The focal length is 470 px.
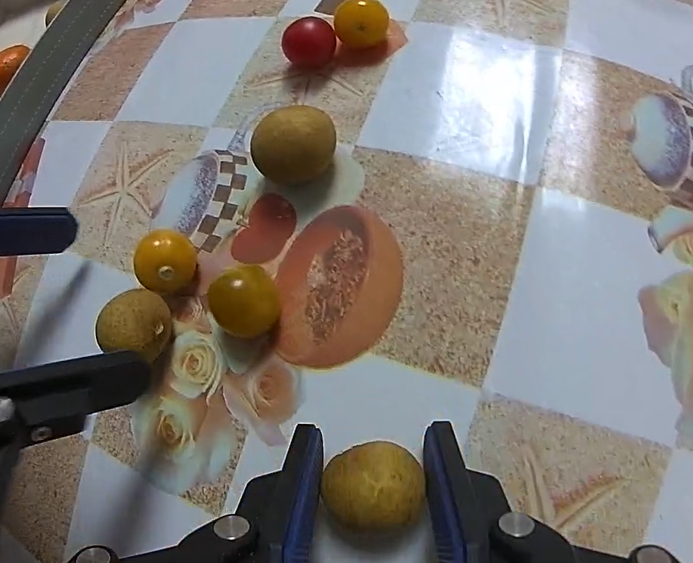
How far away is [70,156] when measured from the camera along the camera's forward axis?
7.94 inches

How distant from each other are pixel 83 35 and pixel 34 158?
0.083 metres

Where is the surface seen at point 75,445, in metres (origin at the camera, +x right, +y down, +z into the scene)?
(-0.108, 0.062, 0.153)

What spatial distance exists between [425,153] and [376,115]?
0.025m

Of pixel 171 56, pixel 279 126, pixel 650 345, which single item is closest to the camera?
pixel 650 345

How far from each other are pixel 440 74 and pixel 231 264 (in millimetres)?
103

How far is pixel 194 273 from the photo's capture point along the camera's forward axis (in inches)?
6.02

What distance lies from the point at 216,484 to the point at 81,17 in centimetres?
26.9

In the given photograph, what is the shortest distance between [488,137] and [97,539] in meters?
0.205

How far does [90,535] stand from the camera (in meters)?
0.141

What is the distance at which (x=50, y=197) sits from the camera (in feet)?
0.646

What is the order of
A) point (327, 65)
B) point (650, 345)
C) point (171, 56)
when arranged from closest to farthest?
point (650, 345)
point (327, 65)
point (171, 56)

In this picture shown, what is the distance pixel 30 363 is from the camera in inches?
6.73

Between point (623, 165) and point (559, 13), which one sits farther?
point (559, 13)

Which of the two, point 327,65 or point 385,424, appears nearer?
point 385,424

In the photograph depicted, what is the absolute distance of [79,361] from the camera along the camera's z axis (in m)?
0.107

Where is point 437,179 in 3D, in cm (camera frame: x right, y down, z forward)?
(2.9, -3.3, 14.7)

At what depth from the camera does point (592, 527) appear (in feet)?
0.342

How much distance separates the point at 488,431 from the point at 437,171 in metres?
0.083

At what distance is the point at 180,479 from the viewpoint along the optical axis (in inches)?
5.46

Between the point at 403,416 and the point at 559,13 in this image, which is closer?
the point at 403,416

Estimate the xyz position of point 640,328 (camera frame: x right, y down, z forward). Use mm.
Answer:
(87, 12, 117)

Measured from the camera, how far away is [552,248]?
0.430ft
